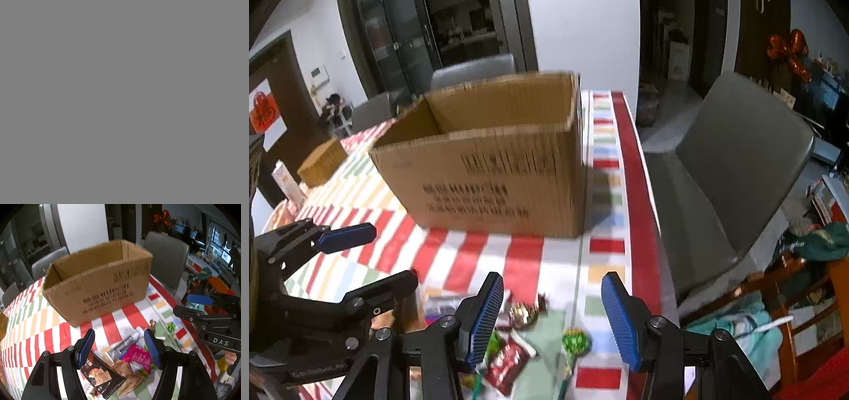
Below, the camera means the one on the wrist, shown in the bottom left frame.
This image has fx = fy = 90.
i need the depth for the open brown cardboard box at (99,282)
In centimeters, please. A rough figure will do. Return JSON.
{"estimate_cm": 16}

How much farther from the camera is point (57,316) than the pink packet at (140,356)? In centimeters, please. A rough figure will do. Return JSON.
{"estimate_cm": 10}

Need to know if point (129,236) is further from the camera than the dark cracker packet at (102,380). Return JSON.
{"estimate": true}

